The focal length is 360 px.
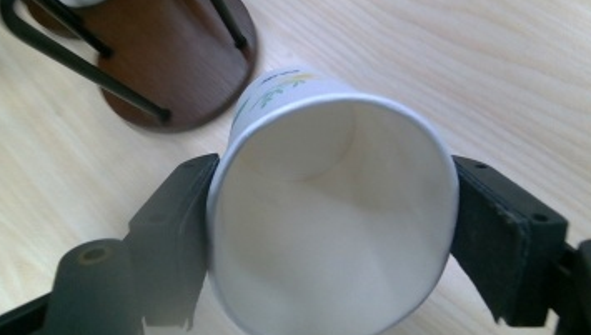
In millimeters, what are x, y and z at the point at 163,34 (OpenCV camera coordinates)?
(-84, -86, 230)

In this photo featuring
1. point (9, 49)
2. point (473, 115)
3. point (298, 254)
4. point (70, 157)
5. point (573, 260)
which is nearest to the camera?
point (573, 260)

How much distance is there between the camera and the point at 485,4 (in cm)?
21.3

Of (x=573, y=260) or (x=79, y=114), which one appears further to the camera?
(x=79, y=114)

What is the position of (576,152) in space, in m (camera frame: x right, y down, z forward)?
(0.149, -0.008, 0.188)

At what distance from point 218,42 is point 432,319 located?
197 millimetres

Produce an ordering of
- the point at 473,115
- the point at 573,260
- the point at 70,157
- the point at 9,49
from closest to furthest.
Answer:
the point at 573,260 < the point at 473,115 < the point at 70,157 < the point at 9,49

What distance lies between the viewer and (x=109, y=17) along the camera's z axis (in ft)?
0.79

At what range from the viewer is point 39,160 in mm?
238

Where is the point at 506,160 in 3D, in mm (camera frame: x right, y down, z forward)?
(114, -4, 193)

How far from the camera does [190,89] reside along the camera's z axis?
0.22 m

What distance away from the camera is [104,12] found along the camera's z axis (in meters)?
0.24

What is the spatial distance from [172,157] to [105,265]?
0.556 feet

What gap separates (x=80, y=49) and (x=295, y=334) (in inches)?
9.99

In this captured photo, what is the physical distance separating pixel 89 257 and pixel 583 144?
228mm

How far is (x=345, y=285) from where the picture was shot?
0.10m

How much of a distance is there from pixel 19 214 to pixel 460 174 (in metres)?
0.26

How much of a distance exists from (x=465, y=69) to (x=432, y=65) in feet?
0.06

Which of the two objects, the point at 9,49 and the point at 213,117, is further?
the point at 9,49

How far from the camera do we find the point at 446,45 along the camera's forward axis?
0.695 ft

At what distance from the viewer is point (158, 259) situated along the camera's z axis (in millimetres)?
66

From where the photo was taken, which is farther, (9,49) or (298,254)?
(9,49)

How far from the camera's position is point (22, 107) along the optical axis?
24.9cm
